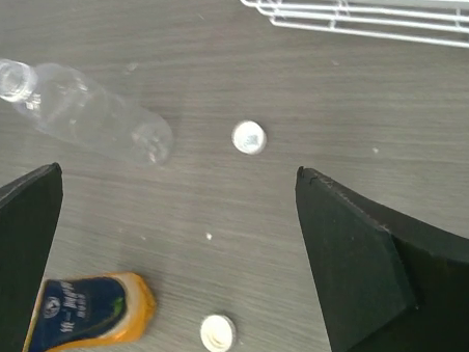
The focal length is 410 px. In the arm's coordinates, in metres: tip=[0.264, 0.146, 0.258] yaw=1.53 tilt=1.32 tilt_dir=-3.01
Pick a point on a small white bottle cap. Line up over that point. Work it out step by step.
Small white bottle cap: at (217, 330)
Spot straight below the gripper: (338, 242)
Gap right in the image ≈ -0.114 m
Gap up in the image ≈ -0.070 m
Image right, in the arm's axes = (cos(yaw), sin(yaw)) = (cos(1.53), sin(1.53)) = (0.041, 0.999)
Image up, in the arm's axes = (-sin(yaw), cos(yaw)) = (-0.999, 0.041)
Move = gap right × image right + gap up × image up = -0.114 × (0.041, 0.999) + (-0.070) × (-0.999, 0.041) = (0.065, -0.117) m
Target = tip + move = (0.264, 0.146) + (0.065, -0.117) = (0.329, 0.029) m
Length of the move = √(0.065² + (-0.117)²) = 0.134 m
Already lined up (within 0.02 m)? 0.134 ≥ 0.02, so no
